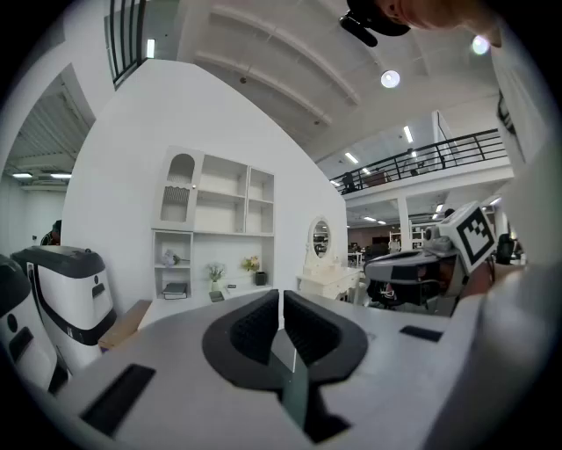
what depth is the white shelf seen at (215,220) at Answer: 1.2 m
So how far away from us is the desk seen at (190,306) in this picture? Answer: 0.7 m
Out of the point at (374,228) and the point at (328,185), which is closer in? Answer: The point at (328,185)
